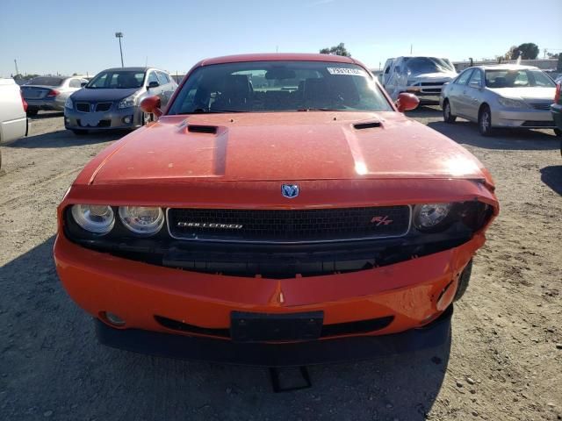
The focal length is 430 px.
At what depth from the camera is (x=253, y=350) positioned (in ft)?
5.98

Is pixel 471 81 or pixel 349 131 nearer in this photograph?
pixel 349 131

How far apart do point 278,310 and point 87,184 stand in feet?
3.09

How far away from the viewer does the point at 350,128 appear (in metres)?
2.44

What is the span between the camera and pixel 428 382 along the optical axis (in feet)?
6.85

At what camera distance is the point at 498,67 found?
969cm

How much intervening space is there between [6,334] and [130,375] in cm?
87

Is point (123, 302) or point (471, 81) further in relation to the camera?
point (471, 81)

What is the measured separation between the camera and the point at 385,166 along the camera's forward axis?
6.12 ft

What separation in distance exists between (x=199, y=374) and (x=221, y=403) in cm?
24

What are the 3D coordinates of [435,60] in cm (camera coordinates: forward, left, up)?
(1503, -536, 524)

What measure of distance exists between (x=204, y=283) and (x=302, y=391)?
30.4 inches

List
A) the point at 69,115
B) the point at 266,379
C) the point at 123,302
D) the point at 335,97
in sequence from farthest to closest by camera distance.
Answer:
1. the point at 69,115
2. the point at 335,97
3. the point at 266,379
4. the point at 123,302

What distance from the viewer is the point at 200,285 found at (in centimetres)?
170

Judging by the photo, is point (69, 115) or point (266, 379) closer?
point (266, 379)

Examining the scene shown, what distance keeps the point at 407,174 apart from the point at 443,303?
59cm

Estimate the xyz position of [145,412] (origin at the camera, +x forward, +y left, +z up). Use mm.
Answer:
(1923, 604, -901)

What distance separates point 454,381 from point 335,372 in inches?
22.5

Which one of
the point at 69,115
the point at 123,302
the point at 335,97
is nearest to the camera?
the point at 123,302

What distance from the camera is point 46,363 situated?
7.33 feet

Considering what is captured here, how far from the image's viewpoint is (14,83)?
21.1 feet

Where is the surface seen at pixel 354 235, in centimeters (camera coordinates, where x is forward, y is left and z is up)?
(183, -31, -11)

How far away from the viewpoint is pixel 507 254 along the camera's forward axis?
11.4 feet
